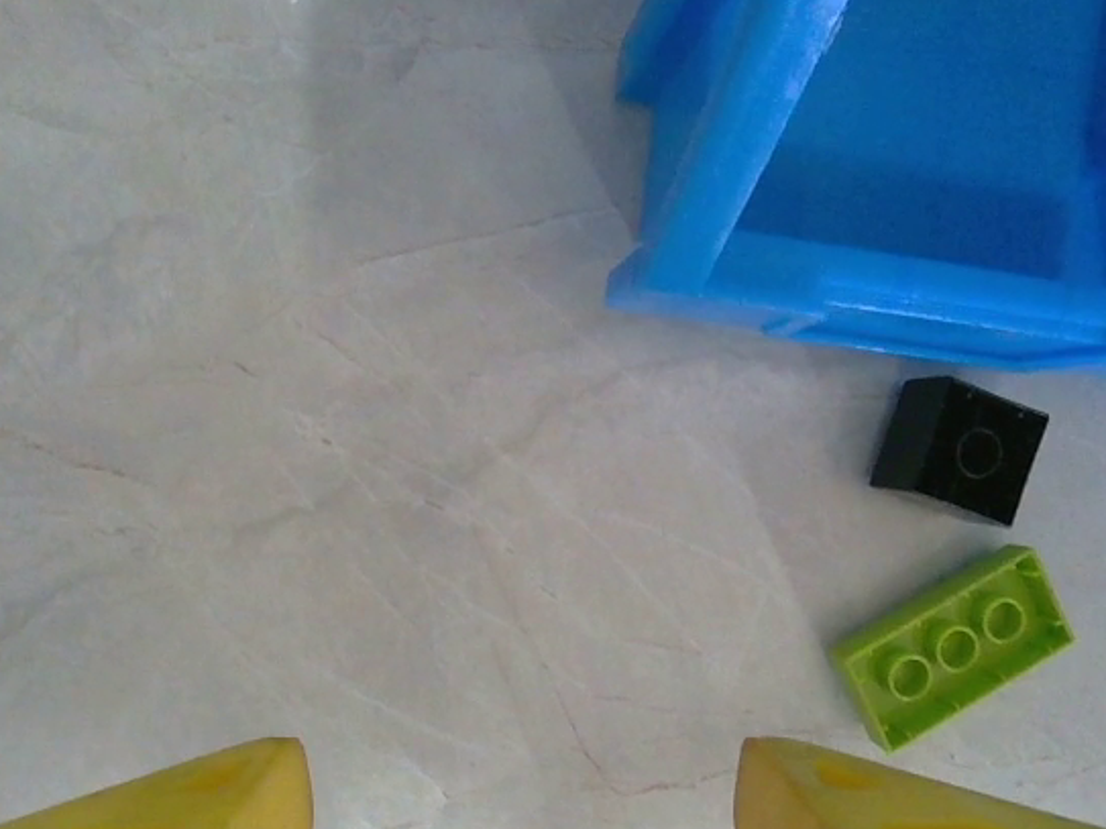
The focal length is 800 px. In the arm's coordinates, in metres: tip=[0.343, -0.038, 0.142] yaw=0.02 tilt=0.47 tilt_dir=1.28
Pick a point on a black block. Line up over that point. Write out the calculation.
Black block: pixel (960, 445)
Going straight down, the gripper lands at: (448, 606)
Error right in the image ≈ 0.132 m
Error up in the image ≈ 0.042 m
Image right, in the arm's axes = (cos(yaw), sin(yaw)) = (cos(0.02), sin(0.02)) = (1.000, 0.020)
Image up, in the arm's axes = (-sin(yaw), cos(yaw)) = (-0.020, 1.000)
Move = error right · image right + error up · image up = 0.132 · (1.000, 0.020) + 0.042 · (-0.020, 1.000) = (0.131, 0.045) m
Goal = tip + move = (0.343, -0.038) + (0.131, 0.045) = (0.474, 0.007) m
Length of the move = √(0.131² + 0.045²) = 0.139 m
Lined up to begin with (within 0.02 m)? 0.139 ≥ 0.02, so no
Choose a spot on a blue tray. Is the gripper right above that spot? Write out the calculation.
Blue tray: pixel (915, 172)
Going straight down, the gripper lands at: (448, 606)
Error right in the image ≈ 0.131 m
Error up in the image ≈ 0.120 m
Image right, in the arm's axes = (cos(yaw), sin(yaw)) = (cos(0.02), sin(0.02)) = (1.000, 0.020)
Image up, in the arm's axes = (-sin(yaw), cos(yaw)) = (-0.020, 1.000)
Move = error right · image right + error up · image up = 0.131 · (1.000, 0.020) + 0.120 · (-0.020, 1.000) = (0.129, 0.123) m
Goal = tip + move = (0.343, -0.038) + (0.129, 0.123) = (0.472, 0.085) m
Length of the move = √(0.129² + 0.123²) = 0.178 m
Lined up (within 0.02 m)? 0.178 ≥ 0.02, so no
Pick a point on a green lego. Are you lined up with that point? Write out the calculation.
Green lego: pixel (990, 620)
Going straight down, the gripper lands at: (448, 606)
Error right in the image ≈ 0.155 m
Error up in the image ≈ -0.007 m
Image right, in the arm's axes = (cos(yaw), sin(yaw)) = (cos(0.02), sin(0.02)) = (1.000, 0.020)
Image up, in the arm's axes = (-sin(yaw), cos(yaw)) = (-0.020, 1.000)
Move = error right · image right + error up · image up = 0.155 · (1.000, 0.020) + (-0.007) · (-0.020, 1.000) = (0.155, -0.004) m
Goal = tip + move = (0.343, -0.038) + (0.155, -0.004) = (0.498, -0.042) m
Length of the move = √(0.155² + (-0.004)²) = 0.155 m
Lined up (within 0.02 m)? 0.155 ≥ 0.02, so no
